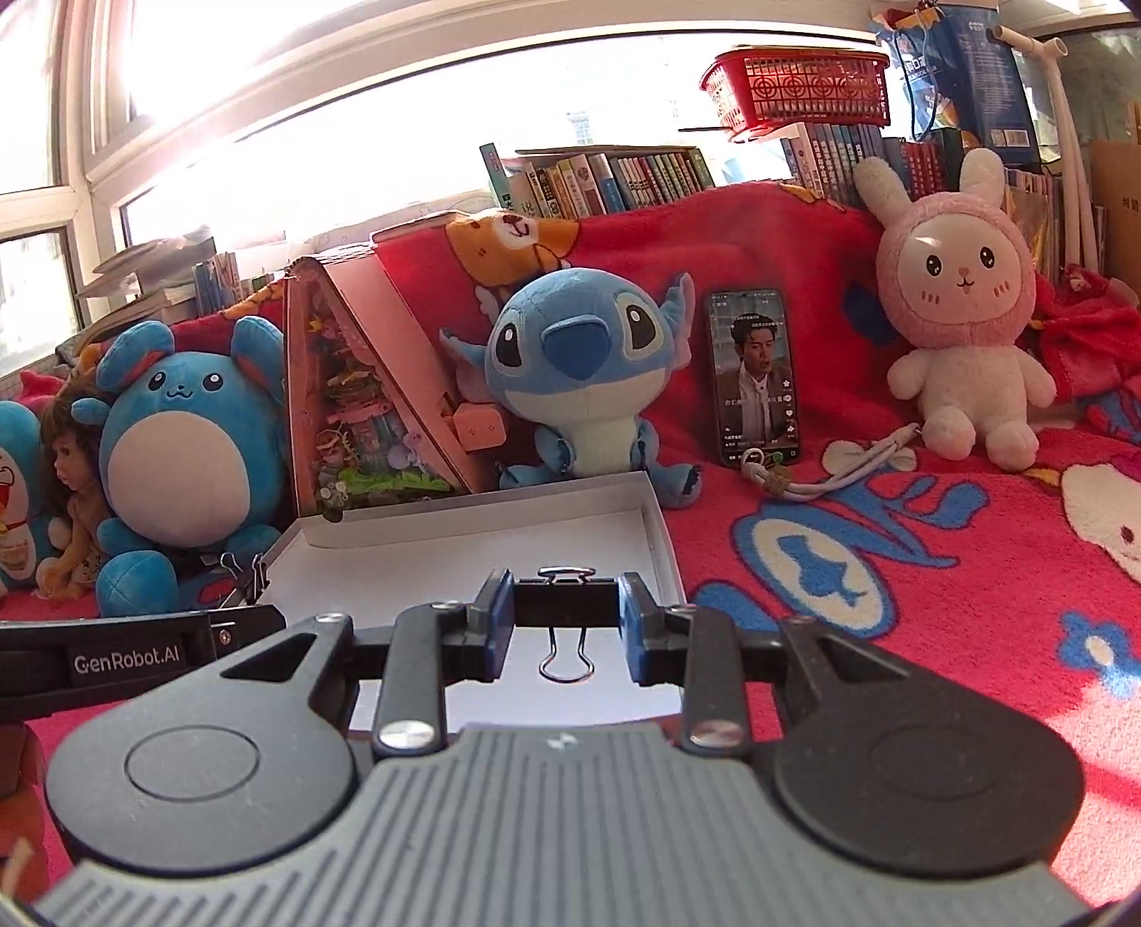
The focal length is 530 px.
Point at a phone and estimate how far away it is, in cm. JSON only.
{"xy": [754, 384], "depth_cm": 46.0}
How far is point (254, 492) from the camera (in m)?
0.413
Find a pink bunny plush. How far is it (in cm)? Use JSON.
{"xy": [953, 262], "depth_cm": 34.8}
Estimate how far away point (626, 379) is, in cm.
39.0
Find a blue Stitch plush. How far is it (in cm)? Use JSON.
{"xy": [580, 349], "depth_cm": 37.0}
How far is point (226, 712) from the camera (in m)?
0.053
